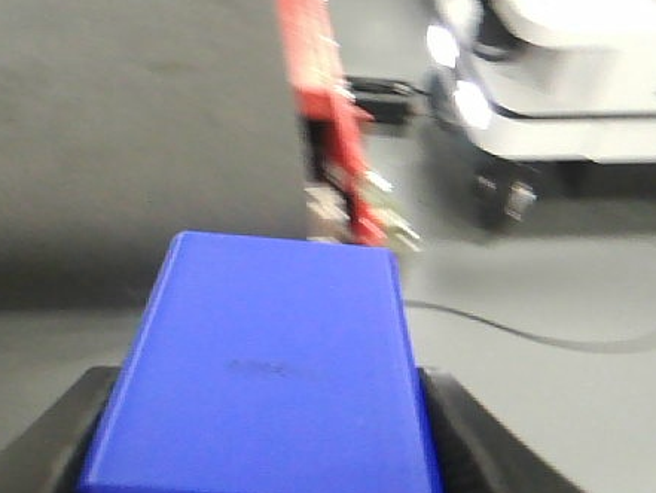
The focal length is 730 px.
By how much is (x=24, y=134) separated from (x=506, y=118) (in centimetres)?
116.3

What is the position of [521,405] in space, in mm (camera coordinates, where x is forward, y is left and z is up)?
(1391, -352, -292)

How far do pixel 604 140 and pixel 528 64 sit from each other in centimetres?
22.7

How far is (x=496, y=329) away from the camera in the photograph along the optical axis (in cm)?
152.1

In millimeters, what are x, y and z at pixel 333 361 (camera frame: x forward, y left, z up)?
(107, -1, -17)

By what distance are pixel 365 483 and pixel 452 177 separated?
5.948ft

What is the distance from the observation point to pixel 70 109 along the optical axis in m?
0.53

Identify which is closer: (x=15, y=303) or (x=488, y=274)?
(x=15, y=303)

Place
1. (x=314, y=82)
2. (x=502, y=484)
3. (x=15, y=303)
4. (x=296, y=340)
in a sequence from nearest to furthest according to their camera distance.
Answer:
(x=502, y=484) → (x=296, y=340) → (x=15, y=303) → (x=314, y=82)

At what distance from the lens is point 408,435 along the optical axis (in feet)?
0.31

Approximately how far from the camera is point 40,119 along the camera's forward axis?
512 millimetres

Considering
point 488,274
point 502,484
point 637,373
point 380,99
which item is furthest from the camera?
point 380,99

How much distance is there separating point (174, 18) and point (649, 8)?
1.07 meters

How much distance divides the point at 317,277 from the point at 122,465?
0.182 feet

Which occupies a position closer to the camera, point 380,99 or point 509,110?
point 509,110

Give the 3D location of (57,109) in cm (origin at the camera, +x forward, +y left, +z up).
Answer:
(52.4, 19.7, 10.0)

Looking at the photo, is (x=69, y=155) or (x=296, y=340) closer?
(x=296, y=340)

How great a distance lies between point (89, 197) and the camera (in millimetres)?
473

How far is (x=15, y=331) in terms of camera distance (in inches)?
15.71

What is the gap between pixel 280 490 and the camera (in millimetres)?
85

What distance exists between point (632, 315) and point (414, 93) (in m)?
0.81

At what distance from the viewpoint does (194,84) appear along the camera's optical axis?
0.57 m

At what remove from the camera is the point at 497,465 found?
0.09 meters
